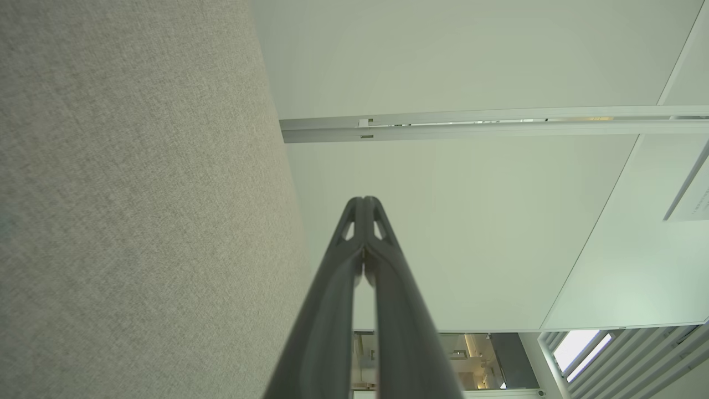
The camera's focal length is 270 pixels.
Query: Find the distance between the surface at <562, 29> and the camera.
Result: approx. 22.1 inches
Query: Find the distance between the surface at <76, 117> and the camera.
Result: approx. 5.4 inches
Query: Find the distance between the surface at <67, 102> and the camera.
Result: approx. 5.2 inches
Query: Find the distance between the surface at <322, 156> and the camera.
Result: approx. 30.1 inches
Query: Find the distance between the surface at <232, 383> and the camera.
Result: approx. 11.4 inches
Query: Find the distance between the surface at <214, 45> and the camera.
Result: approx. 10.2 inches
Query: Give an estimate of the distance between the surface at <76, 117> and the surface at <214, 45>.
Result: approx. 6.4 inches
